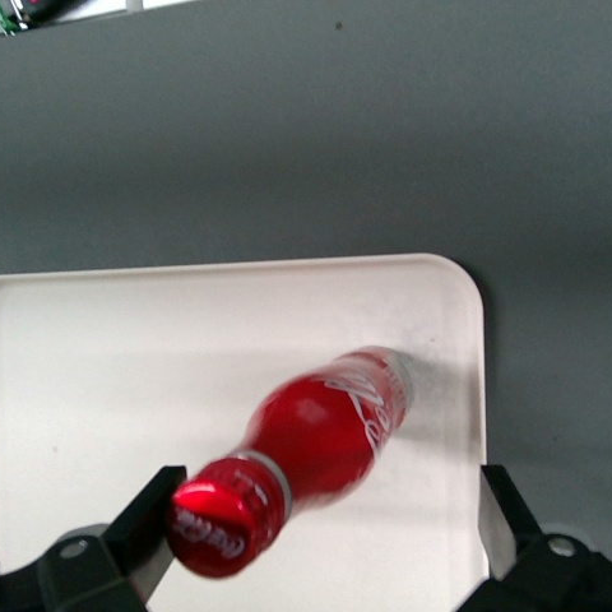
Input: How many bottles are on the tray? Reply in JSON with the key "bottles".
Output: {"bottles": 1}
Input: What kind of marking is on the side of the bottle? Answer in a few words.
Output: White cursive lettering.
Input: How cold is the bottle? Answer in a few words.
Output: Can't tell from the photo.
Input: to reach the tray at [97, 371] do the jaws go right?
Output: No.
